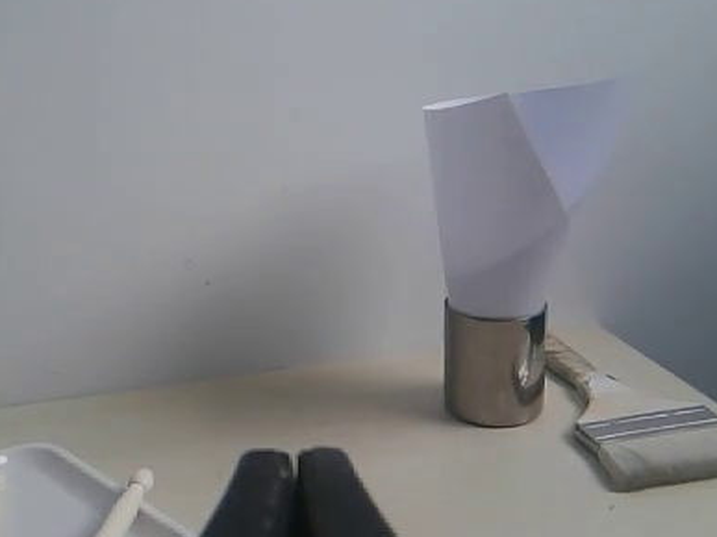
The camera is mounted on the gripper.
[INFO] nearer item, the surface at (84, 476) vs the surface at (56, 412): the surface at (84, 476)
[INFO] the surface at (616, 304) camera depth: 78 centimeters
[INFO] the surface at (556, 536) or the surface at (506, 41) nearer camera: the surface at (556, 536)
